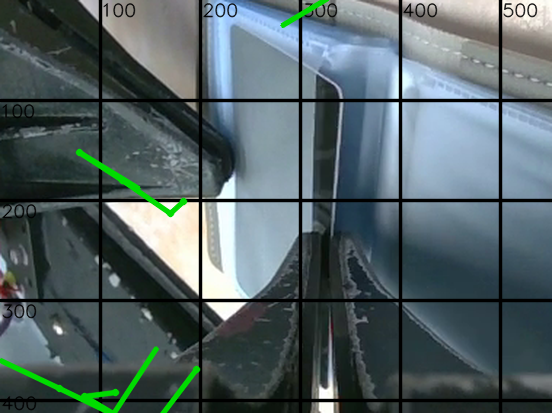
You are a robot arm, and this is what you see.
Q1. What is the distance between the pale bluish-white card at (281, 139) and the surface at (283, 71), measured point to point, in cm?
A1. 1.8 centimetres

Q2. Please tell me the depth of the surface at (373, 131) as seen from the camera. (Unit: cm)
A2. 14.2 centimetres

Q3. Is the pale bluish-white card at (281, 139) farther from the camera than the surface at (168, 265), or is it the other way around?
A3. the surface at (168, 265)

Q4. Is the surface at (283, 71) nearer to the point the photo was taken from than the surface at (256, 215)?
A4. yes

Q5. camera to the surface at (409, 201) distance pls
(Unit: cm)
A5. 14.0 centimetres

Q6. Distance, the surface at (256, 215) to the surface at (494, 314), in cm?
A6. 8.0 centimetres

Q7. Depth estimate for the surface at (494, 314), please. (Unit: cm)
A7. 12.9 centimetres

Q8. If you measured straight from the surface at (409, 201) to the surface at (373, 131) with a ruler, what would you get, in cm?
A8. 1.8 centimetres

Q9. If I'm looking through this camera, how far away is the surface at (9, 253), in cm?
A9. 44.0 centimetres

